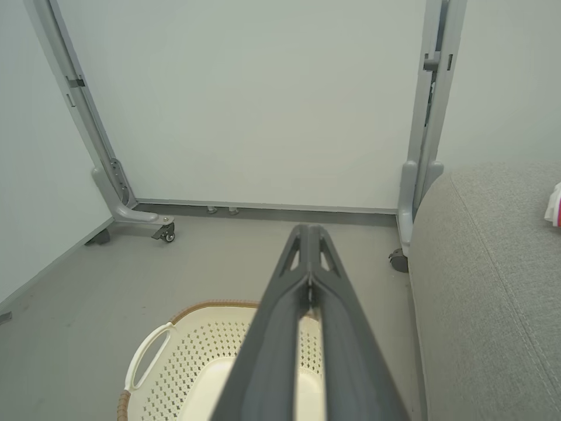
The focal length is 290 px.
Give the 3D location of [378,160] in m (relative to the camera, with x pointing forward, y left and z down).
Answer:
(0.793, -0.276, -0.141)

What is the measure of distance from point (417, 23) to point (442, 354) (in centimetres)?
66.5

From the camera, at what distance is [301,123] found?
79.4 cm

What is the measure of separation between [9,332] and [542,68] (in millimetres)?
1419

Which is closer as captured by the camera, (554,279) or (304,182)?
(554,279)

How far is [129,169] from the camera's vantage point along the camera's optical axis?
1.03 meters

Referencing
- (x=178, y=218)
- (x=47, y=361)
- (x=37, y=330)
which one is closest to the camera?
(x=47, y=361)

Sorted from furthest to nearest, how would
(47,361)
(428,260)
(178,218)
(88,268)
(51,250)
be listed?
(178,218)
(88,268)
(51,250)
(47,361)
(428,260)

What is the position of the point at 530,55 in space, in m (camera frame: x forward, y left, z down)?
(0.580, -0.553, -0.343)

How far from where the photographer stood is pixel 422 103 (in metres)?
0.69

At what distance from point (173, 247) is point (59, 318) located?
333mm

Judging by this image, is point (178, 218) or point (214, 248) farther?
point (178, 218)

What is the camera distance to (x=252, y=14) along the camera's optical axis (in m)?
0.69

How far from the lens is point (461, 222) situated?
0.39m

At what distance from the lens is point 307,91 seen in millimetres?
747

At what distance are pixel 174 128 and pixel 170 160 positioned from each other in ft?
0.38

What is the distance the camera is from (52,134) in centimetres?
77.6

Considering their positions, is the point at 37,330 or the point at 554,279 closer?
the point at 554,279

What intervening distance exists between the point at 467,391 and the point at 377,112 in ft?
2.10

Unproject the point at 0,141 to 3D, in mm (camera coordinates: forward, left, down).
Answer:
(667, 639, -159)

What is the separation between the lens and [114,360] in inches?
24.77

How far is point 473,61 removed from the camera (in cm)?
61.8

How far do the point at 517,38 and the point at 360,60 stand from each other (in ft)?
1.11
